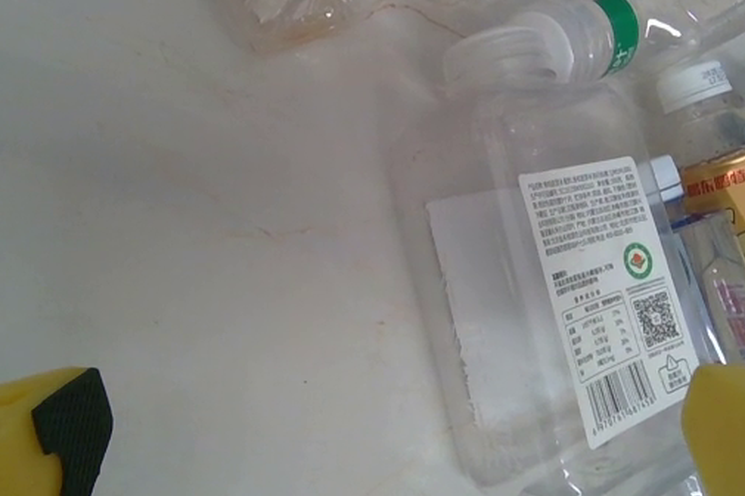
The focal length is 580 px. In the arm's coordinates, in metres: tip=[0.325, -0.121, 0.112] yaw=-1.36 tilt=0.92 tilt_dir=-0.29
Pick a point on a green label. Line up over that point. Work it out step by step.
Green label: at (617, 9)
Spot straight below the gripper: (224, 386)
Error right in the image: about 0.137 m
Error up in the image: about 0.144 m
Image right, in the arm's axes = (cos(yaw), sin(yaw)) = (cos(-1.36), sin(-1.36)) = (0.209, -0.978)
Image up, in the arm's axes = (-sin(yaw), cos(yaw)) = (0.978, 0.209)
Move = error right * image right + error up * image up = 0.137 * (0.209, -0.978) + 0.144 * (0.978, 0.209) = (0.169, -0.104) m
New position = tip + move = (0.325, -0.121) + (0.169, -0.104) = (0.494, -0.225) m
Distance to move = sqrt(0.169^2 + (-0.104)^2) = 0.198 m
Lined up to begin with (within 0.02 m)? 0.198 >= 0.02, so no
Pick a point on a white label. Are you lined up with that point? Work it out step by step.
White label: at (621, 321)
Spot straight below the gripper: (224, 386)
Error right in the image: about 0.114 m
Error up in the image: about 0.018 m
Image right, in the arm's axes = (cos(yaw), sin(yaw)) = (cos(-1.36), sin(-1.36)) = (0.209, -0.978)
Image up, in the arm's axes = (-sin(yaw), cos(yaw)) = (0.978, 0.209)
Move = error right * image right + error up * image up = 0.114 * (0.209, -0.978) + 0.018 * (0.978, 0.209) = (0.041, -0.108) m
New position = tip + move = (0.325, -0.121) + (0.041, -0.108) = (0.366, -0.229) m
Distance to move = sqrt(0.041^2 + (-0.108)^2) = 0.116 m
Lined up (within 0.02 m)? 0.116 >= 0.02, so no
